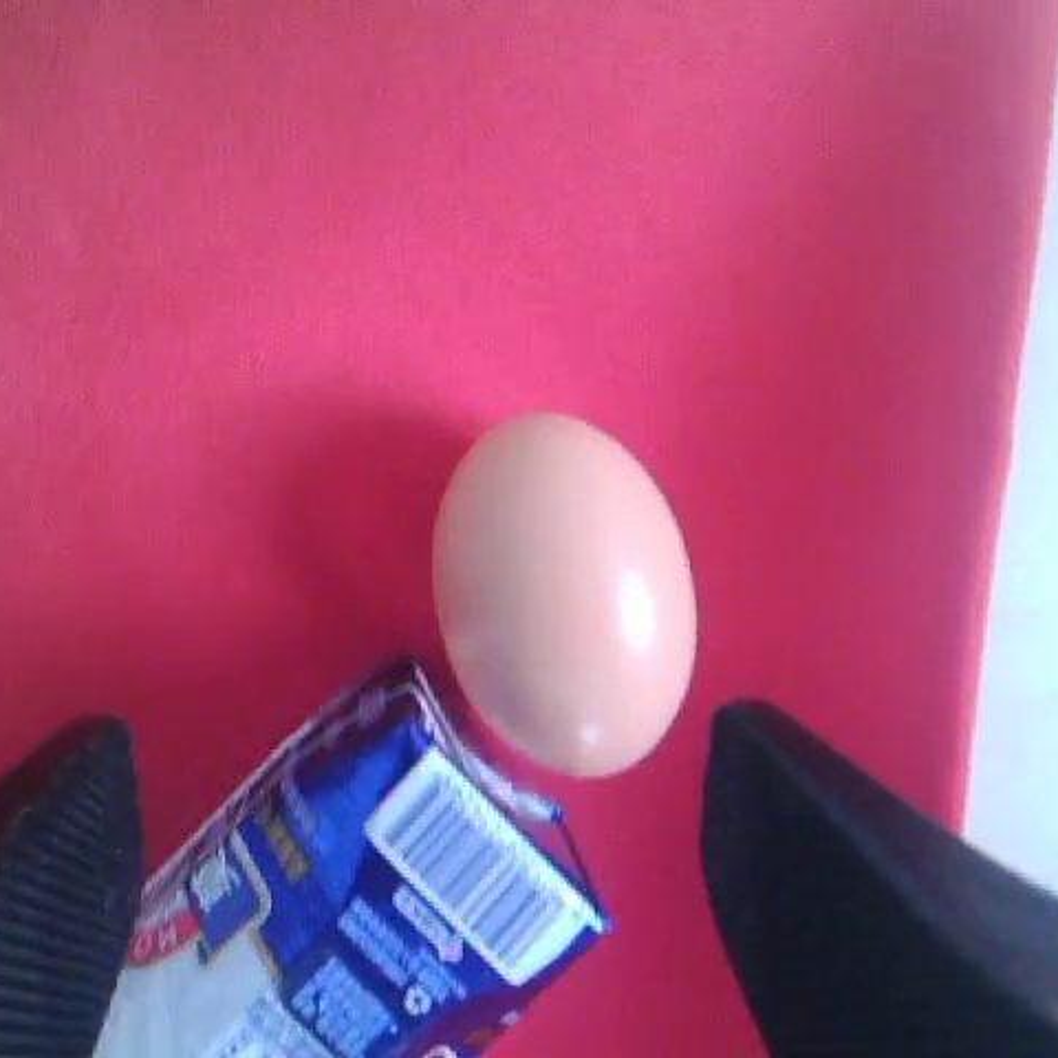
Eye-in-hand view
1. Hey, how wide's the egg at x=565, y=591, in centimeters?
4.0 centimeters.
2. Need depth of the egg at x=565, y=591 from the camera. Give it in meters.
0.158 meters.
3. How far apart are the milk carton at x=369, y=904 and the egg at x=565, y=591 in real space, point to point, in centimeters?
5.2 centimeters.
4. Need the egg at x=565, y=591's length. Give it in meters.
0.058 meters.
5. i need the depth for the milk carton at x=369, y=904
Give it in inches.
6.0 inches.
